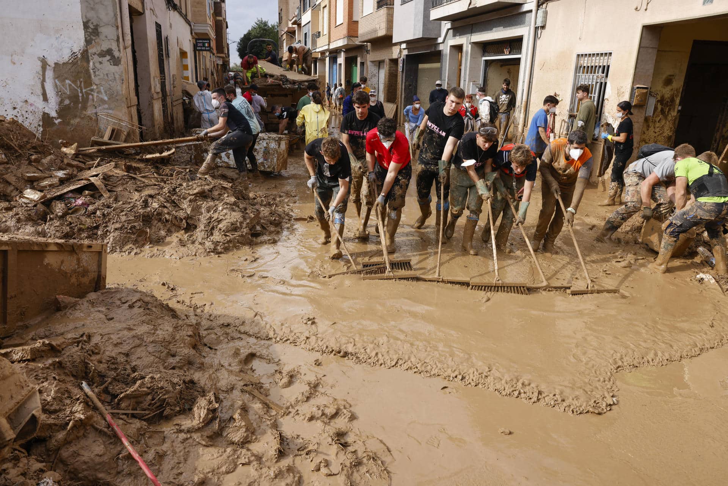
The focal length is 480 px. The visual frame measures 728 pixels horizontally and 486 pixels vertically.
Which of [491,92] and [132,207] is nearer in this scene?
[132,207]

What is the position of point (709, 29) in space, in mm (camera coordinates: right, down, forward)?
(6279, -3871, 8695)

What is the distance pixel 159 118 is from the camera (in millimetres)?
10180

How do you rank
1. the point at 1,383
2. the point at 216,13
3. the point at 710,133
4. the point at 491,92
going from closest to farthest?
the point at 1,383, the point at 710,133, the point at 491,92, the point at 216,13

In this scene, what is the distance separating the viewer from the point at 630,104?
7.41 meters

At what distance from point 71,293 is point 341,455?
2307mm

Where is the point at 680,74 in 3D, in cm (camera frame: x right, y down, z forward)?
(574, -305, 867)

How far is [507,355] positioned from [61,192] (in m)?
5.48

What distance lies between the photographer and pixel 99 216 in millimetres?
5648

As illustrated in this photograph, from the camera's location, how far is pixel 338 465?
8.43 ft

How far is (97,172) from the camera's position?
20.8 feet

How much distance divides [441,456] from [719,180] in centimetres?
419

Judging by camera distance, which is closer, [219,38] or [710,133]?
[710,133]

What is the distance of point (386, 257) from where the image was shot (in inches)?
189

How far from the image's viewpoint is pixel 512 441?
9.24ft

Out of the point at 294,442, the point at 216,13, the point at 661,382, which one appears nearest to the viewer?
the point at 294,442

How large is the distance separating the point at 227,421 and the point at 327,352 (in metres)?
1.04

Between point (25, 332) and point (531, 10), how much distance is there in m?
11.1

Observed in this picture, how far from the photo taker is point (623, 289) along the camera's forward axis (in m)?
4.81

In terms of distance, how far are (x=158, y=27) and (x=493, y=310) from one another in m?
10.7

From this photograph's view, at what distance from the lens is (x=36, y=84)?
24.8 feet

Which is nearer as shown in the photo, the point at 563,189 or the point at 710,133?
the point at 563,189

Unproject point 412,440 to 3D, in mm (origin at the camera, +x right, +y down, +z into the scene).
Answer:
(284, 1150, 2787)
